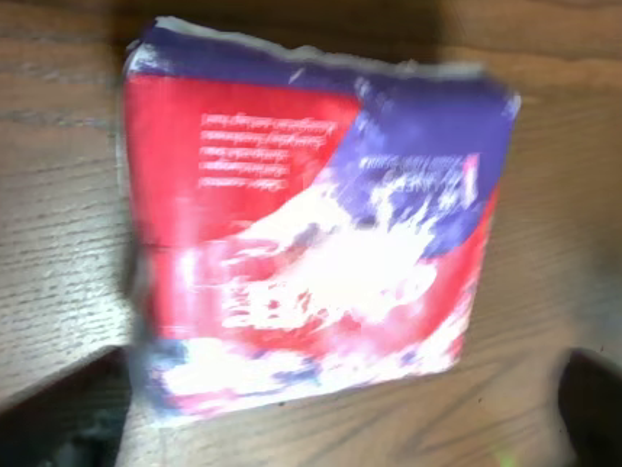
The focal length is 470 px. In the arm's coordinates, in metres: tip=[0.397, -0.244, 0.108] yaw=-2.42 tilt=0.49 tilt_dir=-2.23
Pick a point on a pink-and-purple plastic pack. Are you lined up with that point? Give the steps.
Pink-and-purple plastic pack: at (316, 160)
Going straight down, the gripper lands at: (252, 258)
Error right in the image ≈ 0.019 m
Error up in the image ≈ 0.030 m
Image right, in the arm's axes = (cos(yaw), sin(yaw)) = (cos(-2.42), sin(-2.42)) = (-0.751, -0.661)
Image up, in the arm's axes = (-sin(yaw), cos(yaw)) = (0.661, -0.751)
Move = error right * image right + error up * image up = 0.019 * (-0.751, -0.661) + 0.030 * (0.661, -0.751) = (0.006, -0.035) m
Target = tip + move = (0.397, -0.244) + (0.006, -0.035) = (0.403, -0.279) m
Length of the move = sqrt(0.006^2 + (-0.035)^2) = 0.036 m
Lined up (within 0.02 m)? 0.036 >= 0.02, so no
